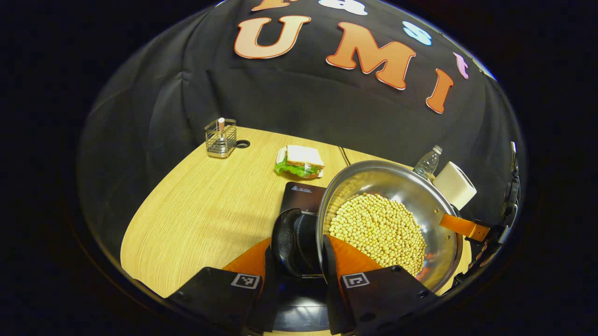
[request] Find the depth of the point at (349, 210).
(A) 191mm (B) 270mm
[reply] (A) 191mm
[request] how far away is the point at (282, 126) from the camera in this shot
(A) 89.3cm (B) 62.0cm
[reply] (B) 62.0cm
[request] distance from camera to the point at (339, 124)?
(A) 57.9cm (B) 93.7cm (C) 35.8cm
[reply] (A) 57.9cm
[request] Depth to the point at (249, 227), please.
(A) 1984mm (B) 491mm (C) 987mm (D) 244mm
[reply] (D) 244mm
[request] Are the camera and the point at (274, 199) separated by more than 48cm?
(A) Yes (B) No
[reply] (B) No
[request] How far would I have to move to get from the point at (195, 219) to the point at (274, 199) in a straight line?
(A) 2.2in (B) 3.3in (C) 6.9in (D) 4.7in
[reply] (C) 6.9in
